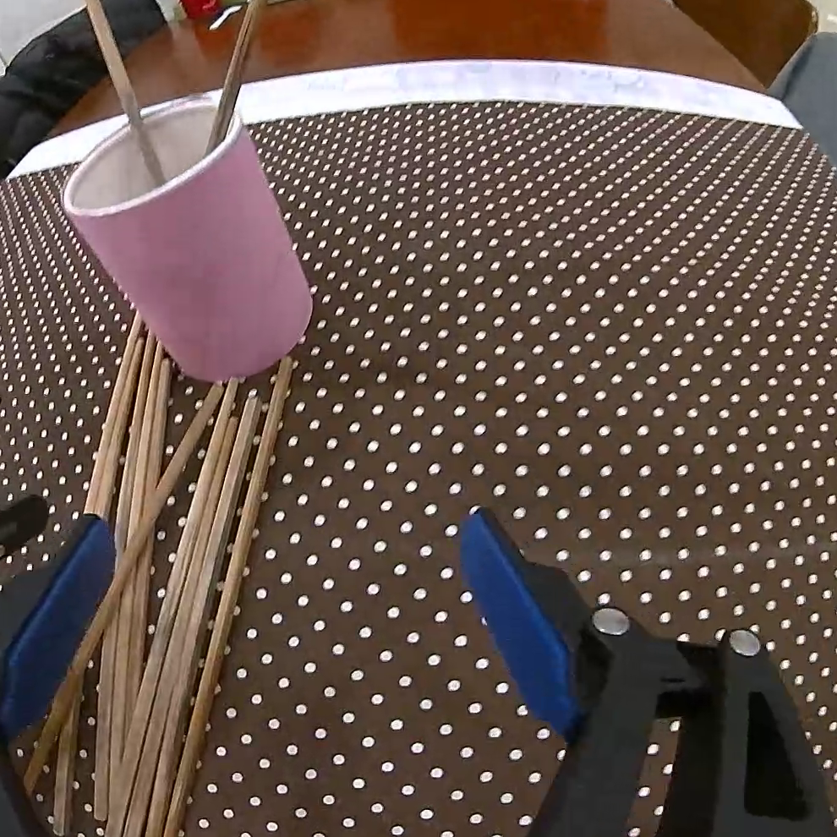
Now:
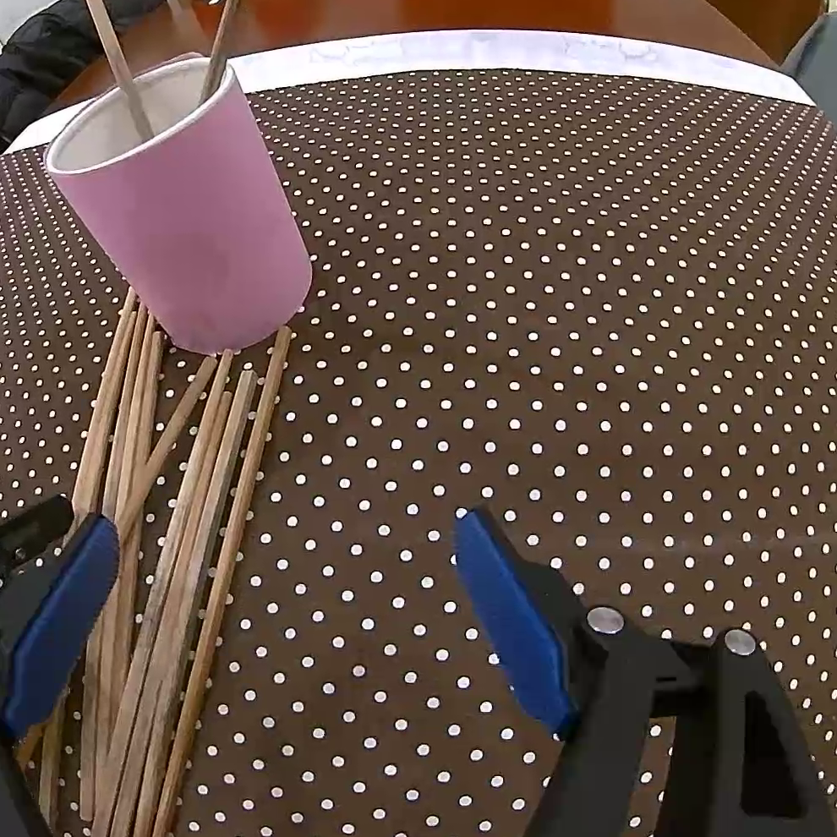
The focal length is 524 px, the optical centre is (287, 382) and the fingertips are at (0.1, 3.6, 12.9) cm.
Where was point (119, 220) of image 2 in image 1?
[133, 258]
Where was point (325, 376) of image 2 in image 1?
[325, 403]
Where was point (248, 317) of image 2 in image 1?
[253, 347]
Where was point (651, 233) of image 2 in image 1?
[634, 264]
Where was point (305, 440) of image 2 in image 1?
[307, 463]
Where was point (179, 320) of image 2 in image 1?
[187, 348]
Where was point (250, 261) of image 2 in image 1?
[255, 295]
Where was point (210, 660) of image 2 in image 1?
[219, 668]
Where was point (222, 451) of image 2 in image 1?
[230, 473]
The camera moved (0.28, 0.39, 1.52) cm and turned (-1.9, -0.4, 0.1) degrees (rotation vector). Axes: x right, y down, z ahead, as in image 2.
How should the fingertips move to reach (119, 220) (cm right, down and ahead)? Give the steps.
Match in image 1: (133, 258)
Lens distortion: too large to triangulate
Depth ≈ 17.6 cm
Right of the camera ≈ -6.1 cm
Down from the camera ≈ -5.9 cm
From the fingertips = (right, down, depth) − fingertips = (-6.1, -5.9, 17.6) − (0.1, 3.6, 12.9) = (-6.2, -9.5, 4.7) cm
Between the fingers? no
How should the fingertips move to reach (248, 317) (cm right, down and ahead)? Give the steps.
Match in image 1: (253, 347)
Lens distortion: small
Corrected for the turn = (253, 347) rotated by (1.9, 0.4, -0.1) degrees = (257, 330)
Parallax in y = 330 − 317 = 13 px
Pixels from centre = 330 − 382 = -52 px
Depth = (focal length × move down − pixels from centre × move ahead) ÷ parallax = (524 × 0.39 − (-52) × 1.52) ÷ 13 = (204.36 − (-79.04)) ÷ 13 = 283.4 ÷ 13 = 21.8 cm
Right of the camera = (x − centre x) × depth ÷ focal length = (248 − 287) × 21.8 ÷ 524 = -1.6 cm
Down from the camera = (y − centre y) × depth ÷ focal length = (317 − 382) × 21.8 ÷ 524 = -2.7 cm
From the fingertips = (right, down, depth) − fingertips = (-1.6, -2.7, 21.8) − (0.1, 3.6, 12.9) = (-1.7, -6.3, 8.9) cm
Between the fingers? no
